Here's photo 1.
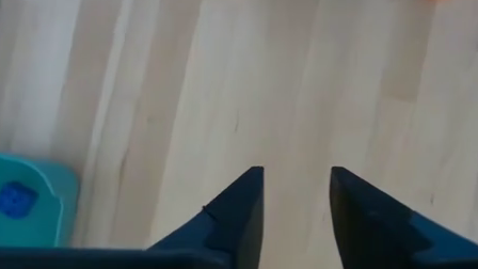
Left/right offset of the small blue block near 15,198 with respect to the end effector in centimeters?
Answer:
Around 29.3 centimetres to the left.
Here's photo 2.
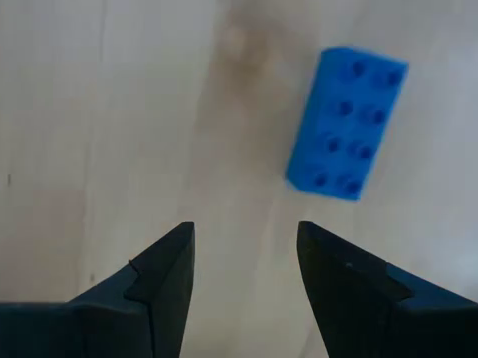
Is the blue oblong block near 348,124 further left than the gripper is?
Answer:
nope
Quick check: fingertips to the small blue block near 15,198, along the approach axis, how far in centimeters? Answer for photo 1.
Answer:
23.9 centimetres ahead.
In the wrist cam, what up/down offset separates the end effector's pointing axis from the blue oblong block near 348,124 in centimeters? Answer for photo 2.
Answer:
Should be 3.0 centimetres up.
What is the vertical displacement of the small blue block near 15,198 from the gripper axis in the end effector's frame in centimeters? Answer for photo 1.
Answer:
A correction of 15.4 centimetres down.
